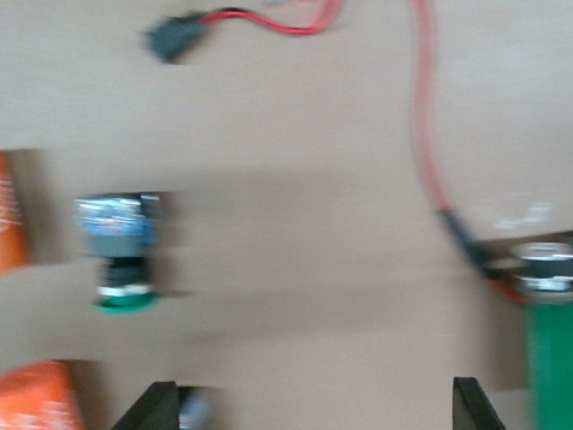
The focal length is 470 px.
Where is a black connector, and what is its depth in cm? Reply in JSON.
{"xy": [177, 34], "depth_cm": 28.4}
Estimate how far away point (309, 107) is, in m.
0.303
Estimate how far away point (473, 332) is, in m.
0.334
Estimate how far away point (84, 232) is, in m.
0.326
